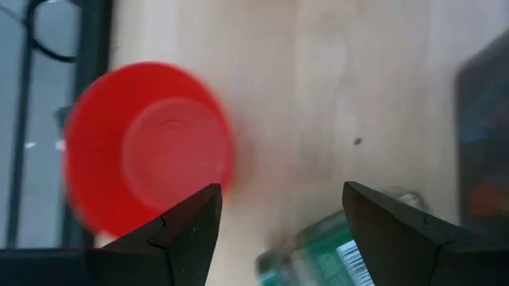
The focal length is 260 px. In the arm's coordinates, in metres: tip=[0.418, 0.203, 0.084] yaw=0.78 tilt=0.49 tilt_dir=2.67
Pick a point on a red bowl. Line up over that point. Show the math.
Red bowl: at (149, 142)
Going straight down, the gripper lands at: (289, 183)
Gap right in the image: about -0.112 m
Gap up in the image: about 0.033 m
Image right, in the arm's axes = (cos(yaw), sin(yaw)) = (cos(0.78), sin(0.78)) = (0.711, 0.703)
Image up, in the arm's axes = (-sin(yaw), cos(yaw)) = (-0.703, 0.711)
Move = gap right * image right + gap up * image up = -0.112 * (0.711, 0.703) + 0.033 * (-0.703, 0.711) = (-0.103, -0.055) m
Target = tip + move = (0.418, 0.203) + (-0.103, -0.055) = (0.315, 0.148) m
Distance to move = sqrt((-0.103)^2 + (-0.055)^2) = 0.117 m
Lined up before moving (within 0.02 m)? 0.117 >= 0.02, so no
